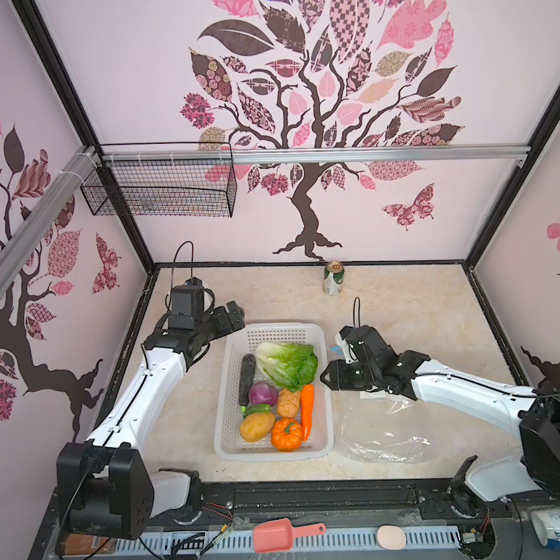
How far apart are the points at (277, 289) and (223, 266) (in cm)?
24.6
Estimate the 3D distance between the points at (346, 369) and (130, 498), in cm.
47.6
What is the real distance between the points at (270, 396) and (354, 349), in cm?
29.0
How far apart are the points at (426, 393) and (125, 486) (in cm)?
46.8
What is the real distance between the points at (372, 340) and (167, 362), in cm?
37.6
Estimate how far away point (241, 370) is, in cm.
93.9
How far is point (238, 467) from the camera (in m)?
0.820
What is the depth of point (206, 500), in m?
0.758
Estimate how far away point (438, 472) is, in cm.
81.0
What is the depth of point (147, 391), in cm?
49.5
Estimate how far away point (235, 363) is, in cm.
92.5
